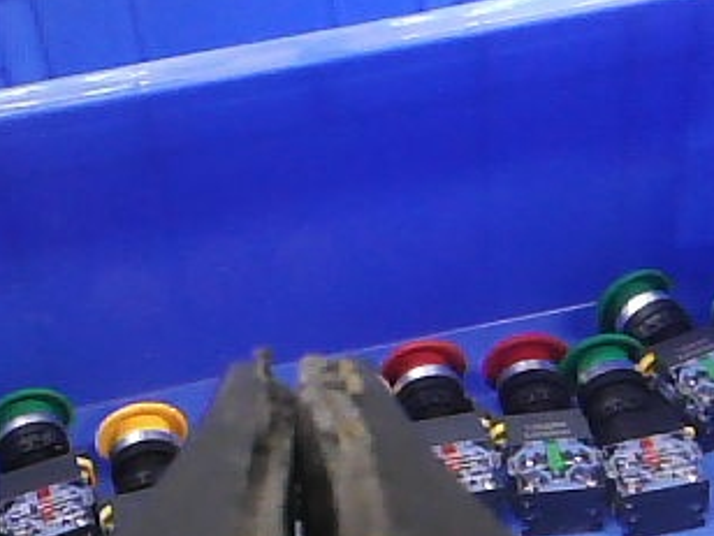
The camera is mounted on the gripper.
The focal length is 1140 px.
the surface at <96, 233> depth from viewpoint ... 46 cm
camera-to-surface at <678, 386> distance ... 47 cm
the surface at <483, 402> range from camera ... 49 cm
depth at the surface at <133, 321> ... 48 cm
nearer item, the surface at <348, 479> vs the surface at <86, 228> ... the surface at <348, 479>
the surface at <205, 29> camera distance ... 71 cm
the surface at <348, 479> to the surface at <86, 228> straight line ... 38 cm
